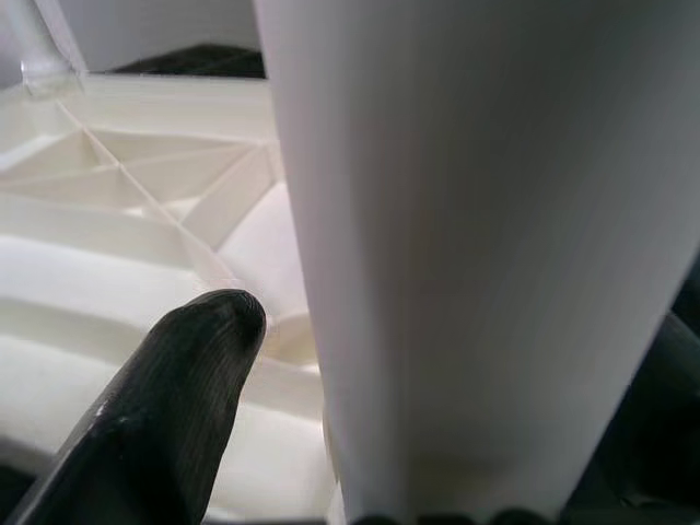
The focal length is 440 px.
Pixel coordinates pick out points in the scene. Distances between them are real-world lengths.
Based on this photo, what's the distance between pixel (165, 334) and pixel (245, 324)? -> Roughly 16mm in a straight line.
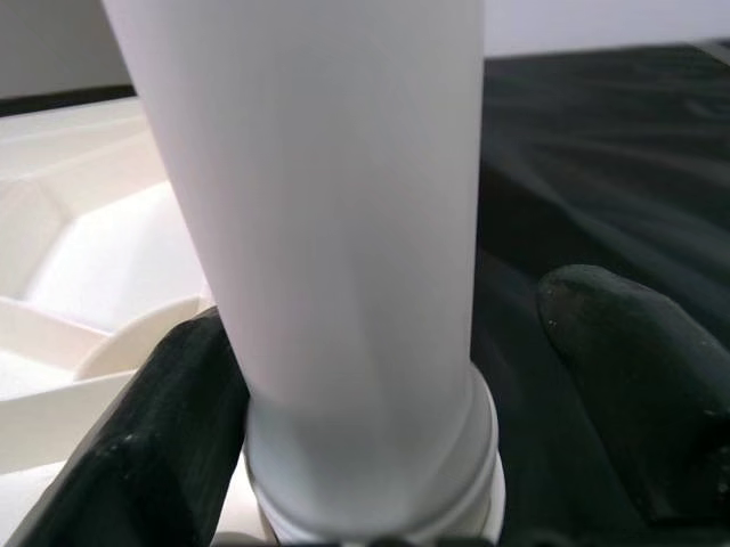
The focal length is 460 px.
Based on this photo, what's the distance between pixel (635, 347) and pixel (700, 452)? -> Roughly 16mm in a straight line.
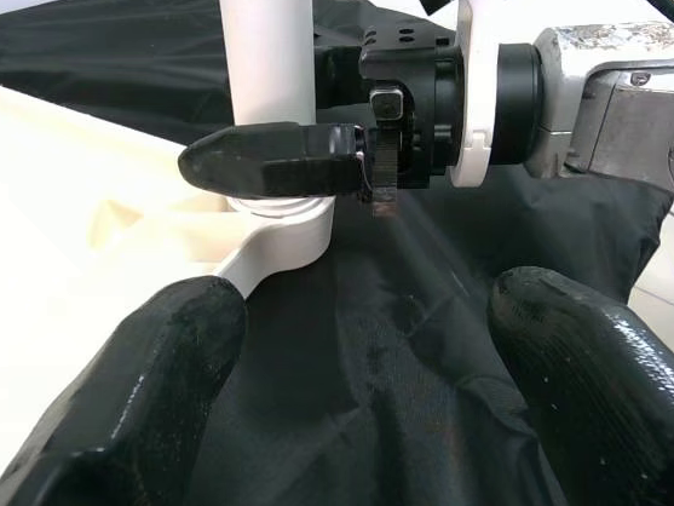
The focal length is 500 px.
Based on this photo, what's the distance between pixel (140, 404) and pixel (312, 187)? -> Roughly 151mm in a straight line.
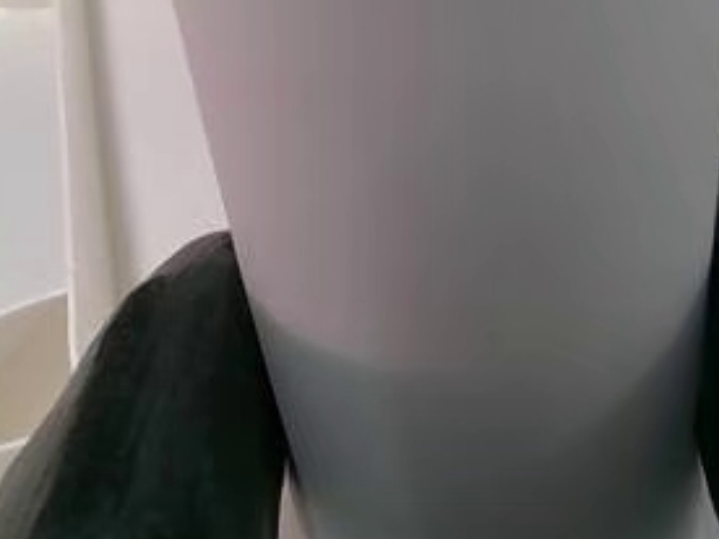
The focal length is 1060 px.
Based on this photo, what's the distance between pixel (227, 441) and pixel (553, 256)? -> Roughly 24mm in a straight line.
